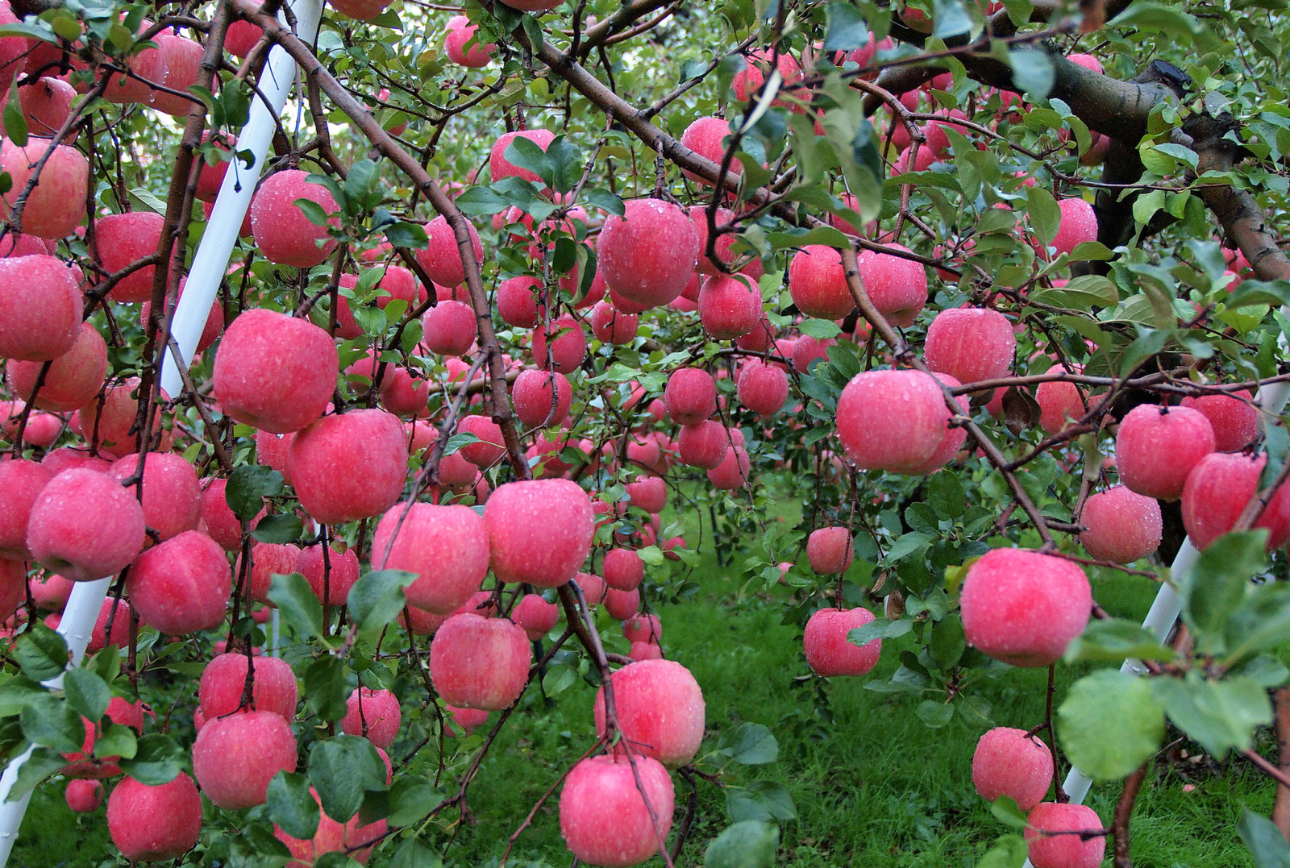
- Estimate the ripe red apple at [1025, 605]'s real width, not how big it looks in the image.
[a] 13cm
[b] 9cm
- [b]
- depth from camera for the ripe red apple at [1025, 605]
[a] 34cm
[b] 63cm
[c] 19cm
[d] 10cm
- [b]
